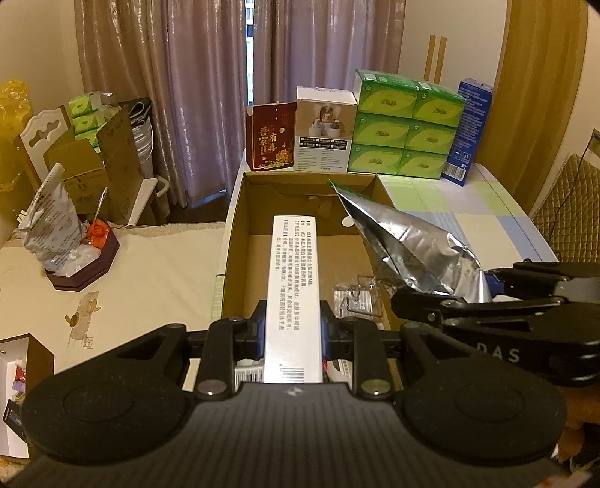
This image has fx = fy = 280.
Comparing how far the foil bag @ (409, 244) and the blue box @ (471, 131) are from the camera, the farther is the blue box.
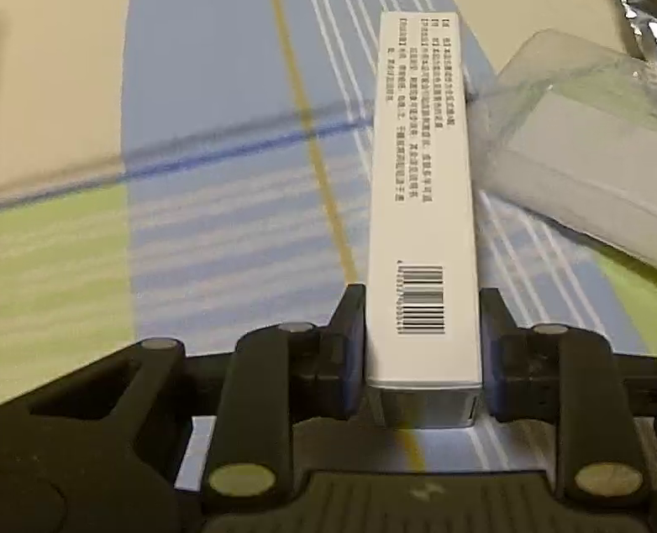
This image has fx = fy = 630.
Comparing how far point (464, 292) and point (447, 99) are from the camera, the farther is point (447, 99).
